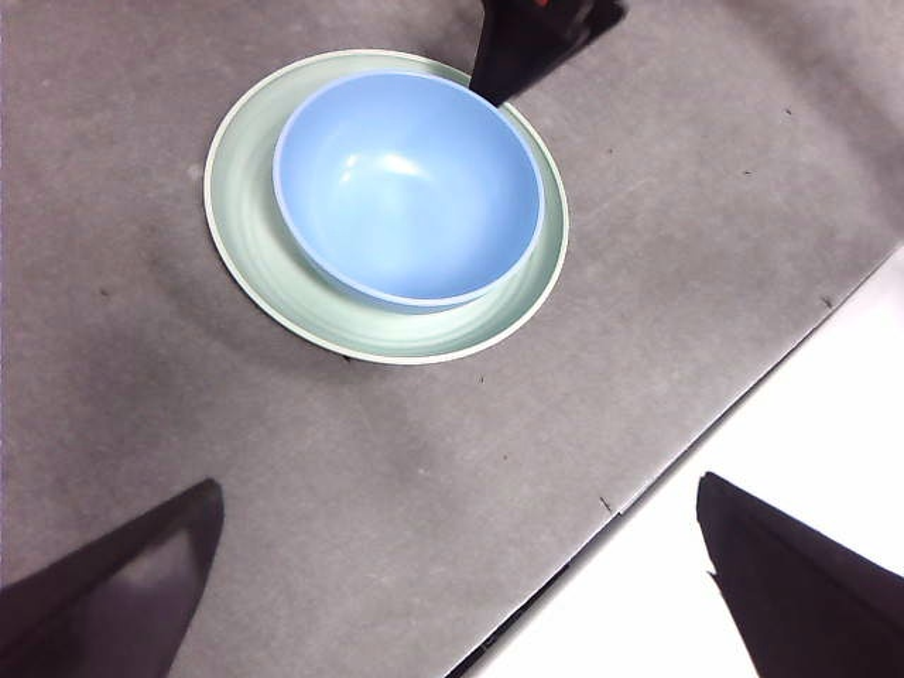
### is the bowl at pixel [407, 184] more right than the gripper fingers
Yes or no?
no

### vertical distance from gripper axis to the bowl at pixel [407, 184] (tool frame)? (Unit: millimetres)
up 24 mm

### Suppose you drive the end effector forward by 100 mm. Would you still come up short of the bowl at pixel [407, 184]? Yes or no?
yes

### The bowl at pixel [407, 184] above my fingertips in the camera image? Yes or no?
yes

